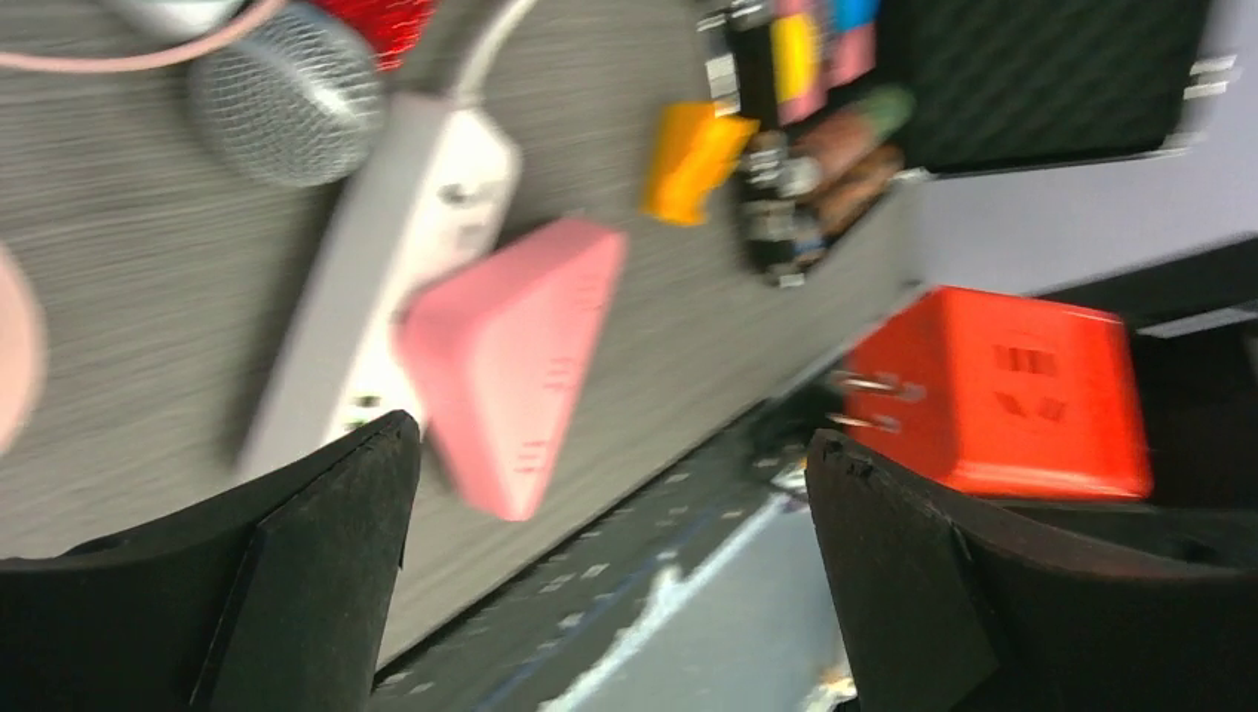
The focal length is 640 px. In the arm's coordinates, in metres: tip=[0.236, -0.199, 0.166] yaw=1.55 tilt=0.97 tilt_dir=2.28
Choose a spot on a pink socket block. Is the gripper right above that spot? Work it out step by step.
Pink socket block: at (500, 330)
Where the gripper would land: (374, 345)
Error right in the image ≈ 0.039 m
Error up in the image ≈ 0.002 m
Image right, in the arm's axes = (cos(yaw), sin(yaw)) = (cos(1.55), sin(1.55)) = (0.021, 1.000)
Image up, in the arm's axes = (-sin(yaw), cos(yaw)) = (-1.000, 0.021)
Move = error right * image right + error up * image up = 0.039 * (0.021, 1.000) + 0.002 * (-1.000, 0.021) = (-0.001, 0.039) m
Goal = tip + move = (0.236, -0.199) + (-0.001, 0.039) = (0.235, -0.160) m
Length of the move = sqrt((-0.001)^2 + 0.039^2) = 0.039 m
Lined up (within 0.02 m)? 0.039 >= 0.02, so no
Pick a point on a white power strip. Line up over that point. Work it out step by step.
White power strip: at (426, 200)
Where the gripper would land: (374, 345)
Error right in the image ≈ 0.024 m
Error up in the image ≈ 0.049 m
Image right, in the arm's axes = (cos(yaw), sin(yaw)) = (cos(1.55), sin(1.55)) = (0.021, 1.000)
Image up, in the arm's axes = (-sin(yaw), cos(yaw)) = (-1.000, 0.021)
Move = error right * image right + error up * image up = 0.024 * (0.021, 1.000) + 0.049 * (-1.000, 0.021) = (-0.048, 0.025) m
Goal = tip + move = (0.236, -0.199) + (-0.048, 0.025) = (0.188, -0.174) m
Length of the move = sqrt((-0.048)^2 + 0.025^2) = 0.054 m
Lined up already (within 0.02 m)? 0.054 >= 0.02, so no
